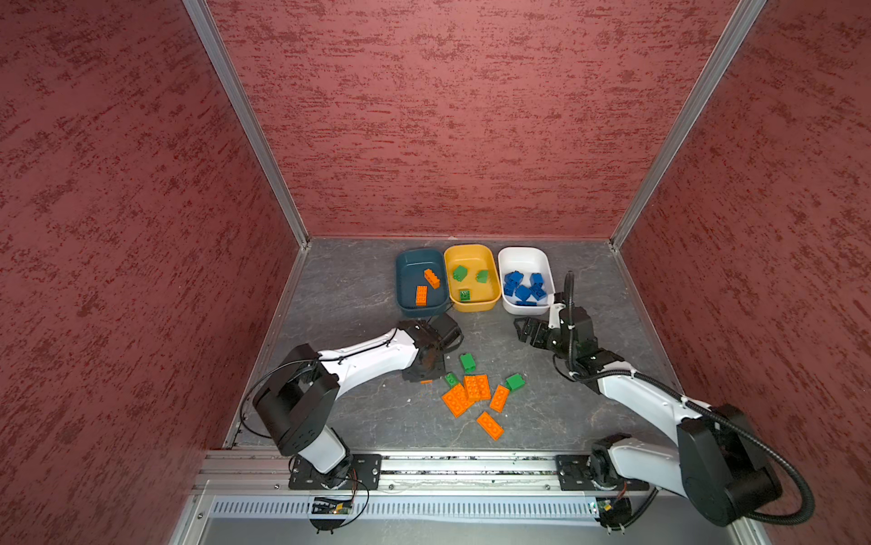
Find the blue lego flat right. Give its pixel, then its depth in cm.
(509, 285), 106.6 cm
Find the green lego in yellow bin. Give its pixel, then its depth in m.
(460, 273), 1.117 m
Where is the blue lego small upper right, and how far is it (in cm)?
(536, 279), 108.9 cm
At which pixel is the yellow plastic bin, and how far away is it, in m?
(474, 284), 1.110 m
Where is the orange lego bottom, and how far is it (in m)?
(485, 420), 0.831 m
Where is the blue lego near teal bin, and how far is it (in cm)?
(523, 293), 107.0 cm
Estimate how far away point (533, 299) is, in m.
1.062
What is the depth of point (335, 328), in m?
1.003
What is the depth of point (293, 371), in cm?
46.2
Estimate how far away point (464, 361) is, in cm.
90.2
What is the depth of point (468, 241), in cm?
123.6
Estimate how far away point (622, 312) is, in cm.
104.4
